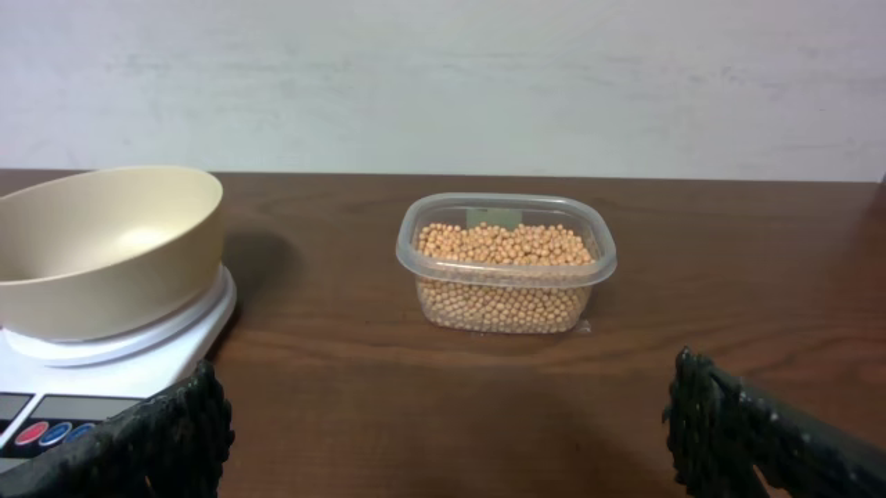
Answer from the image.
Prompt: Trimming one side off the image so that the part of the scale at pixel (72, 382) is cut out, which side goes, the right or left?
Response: left

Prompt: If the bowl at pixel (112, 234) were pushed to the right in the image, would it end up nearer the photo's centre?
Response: yes

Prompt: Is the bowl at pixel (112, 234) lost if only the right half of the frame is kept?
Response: yes

